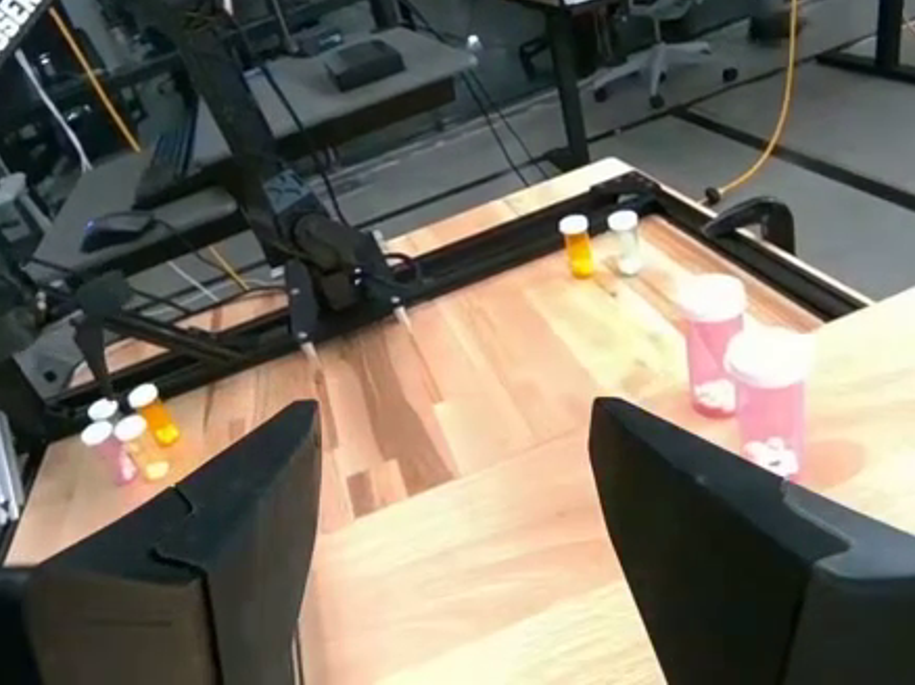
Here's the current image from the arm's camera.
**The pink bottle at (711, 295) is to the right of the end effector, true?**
yes

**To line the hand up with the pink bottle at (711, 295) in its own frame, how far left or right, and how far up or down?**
right by 11.5 cm and down by 3.6 cm

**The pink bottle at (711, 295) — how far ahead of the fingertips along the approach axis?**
16.4 cm

